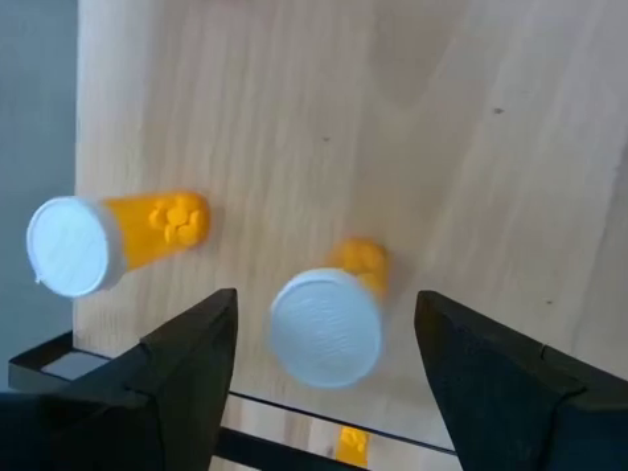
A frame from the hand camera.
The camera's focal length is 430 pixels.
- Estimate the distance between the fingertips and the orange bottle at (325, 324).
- That's about 2.0 centimetres.
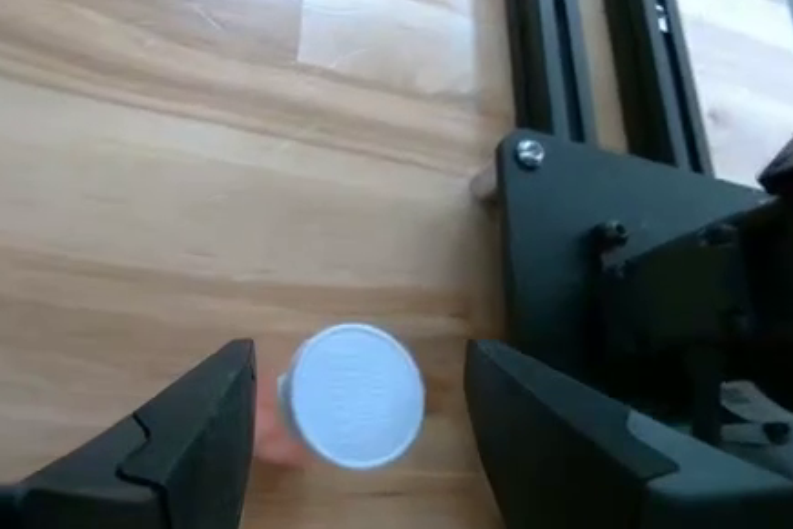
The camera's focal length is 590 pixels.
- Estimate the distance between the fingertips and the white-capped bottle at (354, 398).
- That's about 0.8 centimetres.
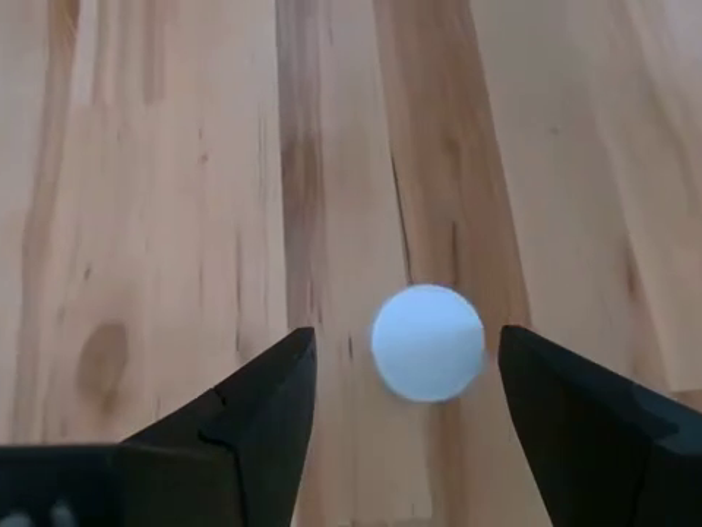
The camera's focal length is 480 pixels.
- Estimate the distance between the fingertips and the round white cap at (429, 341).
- That's about 0.3 centimetres.
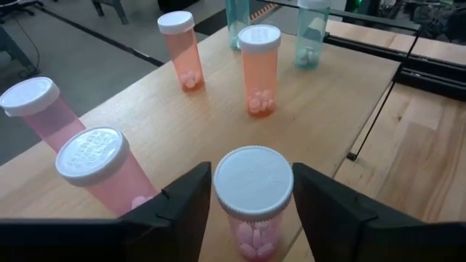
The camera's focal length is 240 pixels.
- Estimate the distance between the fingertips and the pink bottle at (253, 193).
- That's about 3.3 centimetres.
